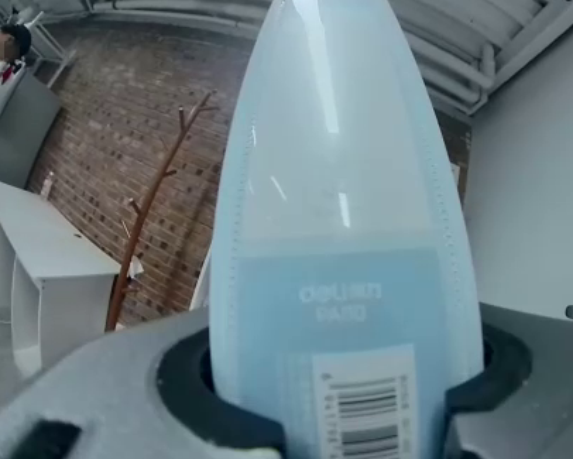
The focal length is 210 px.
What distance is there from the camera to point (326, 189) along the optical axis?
0.07 metres

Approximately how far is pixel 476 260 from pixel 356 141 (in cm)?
136.4

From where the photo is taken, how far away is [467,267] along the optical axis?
0.192 ft

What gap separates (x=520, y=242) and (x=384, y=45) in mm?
1238

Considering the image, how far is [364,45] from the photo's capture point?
0.08 meters

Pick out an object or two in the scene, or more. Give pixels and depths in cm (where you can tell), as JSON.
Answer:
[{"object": "barcode label", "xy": [363, 431]}, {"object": "case", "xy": [343, 199], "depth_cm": 7.2}]

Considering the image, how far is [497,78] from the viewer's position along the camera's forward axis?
0.74 m

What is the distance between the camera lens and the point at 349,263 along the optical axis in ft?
0.22

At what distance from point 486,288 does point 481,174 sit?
773mm

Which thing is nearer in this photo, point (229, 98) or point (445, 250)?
point (445, 250)

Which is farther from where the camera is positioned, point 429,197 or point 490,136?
point 490,136

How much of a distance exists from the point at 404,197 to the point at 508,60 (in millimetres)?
1776

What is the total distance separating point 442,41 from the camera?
2.923ft

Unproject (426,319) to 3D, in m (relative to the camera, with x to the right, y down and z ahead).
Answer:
(0.042, 0.031, 0.057)

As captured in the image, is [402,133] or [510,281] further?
[510,281]

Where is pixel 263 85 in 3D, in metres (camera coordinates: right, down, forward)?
(-0.014, -0.066, 0.088)

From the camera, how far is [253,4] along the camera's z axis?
1056mm

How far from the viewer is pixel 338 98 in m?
0.08
